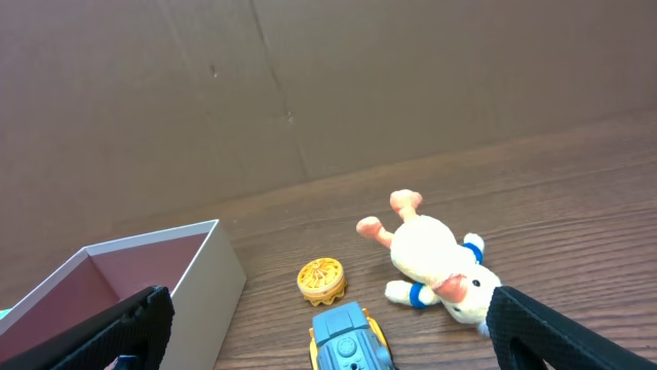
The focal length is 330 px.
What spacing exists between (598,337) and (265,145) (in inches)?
23.04

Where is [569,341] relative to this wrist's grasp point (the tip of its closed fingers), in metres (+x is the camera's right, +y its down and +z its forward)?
(0.047, -0.004, -0.031)

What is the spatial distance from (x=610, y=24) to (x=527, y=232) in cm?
38.0

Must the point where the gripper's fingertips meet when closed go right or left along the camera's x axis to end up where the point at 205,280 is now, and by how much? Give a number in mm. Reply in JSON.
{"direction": "left", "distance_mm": 120}

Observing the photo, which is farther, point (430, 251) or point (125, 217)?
point (125, 217)

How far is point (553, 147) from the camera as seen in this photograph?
52.0cm

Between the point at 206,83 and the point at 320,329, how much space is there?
477 mm

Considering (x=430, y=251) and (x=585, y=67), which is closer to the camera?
(x=430, y=251)

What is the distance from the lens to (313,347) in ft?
0.826

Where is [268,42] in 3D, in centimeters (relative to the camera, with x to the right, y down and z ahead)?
(-9.3, -22.8, 53.9)

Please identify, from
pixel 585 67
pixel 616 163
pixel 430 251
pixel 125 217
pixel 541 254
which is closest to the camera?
pixel 430 251

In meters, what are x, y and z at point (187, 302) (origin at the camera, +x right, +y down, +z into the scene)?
(-0.123, 0.106, 0.296)

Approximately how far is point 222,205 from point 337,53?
0.357 m

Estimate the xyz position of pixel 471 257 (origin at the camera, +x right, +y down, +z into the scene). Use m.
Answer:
(0.131, 0.066, 0.298)

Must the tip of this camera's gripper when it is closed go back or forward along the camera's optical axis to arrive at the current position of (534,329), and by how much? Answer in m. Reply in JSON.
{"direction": "back", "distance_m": 0.021}

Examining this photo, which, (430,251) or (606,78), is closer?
(430,251)

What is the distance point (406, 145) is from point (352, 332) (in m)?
0.429

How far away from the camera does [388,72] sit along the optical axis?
547mm

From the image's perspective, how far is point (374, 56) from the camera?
53.7 centimetres

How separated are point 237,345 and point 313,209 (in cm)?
25.3

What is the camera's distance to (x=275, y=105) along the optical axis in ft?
1.911

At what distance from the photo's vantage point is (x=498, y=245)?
1.191 feet

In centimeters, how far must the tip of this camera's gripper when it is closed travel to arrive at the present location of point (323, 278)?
26.5

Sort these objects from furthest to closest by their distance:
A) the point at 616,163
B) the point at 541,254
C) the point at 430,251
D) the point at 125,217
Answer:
the point at 125,217, the point at 616,163, the point at 541,254, the point at 430,251

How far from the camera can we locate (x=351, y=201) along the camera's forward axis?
1.748 feet

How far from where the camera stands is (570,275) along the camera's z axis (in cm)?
30.3

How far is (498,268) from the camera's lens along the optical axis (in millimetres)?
334
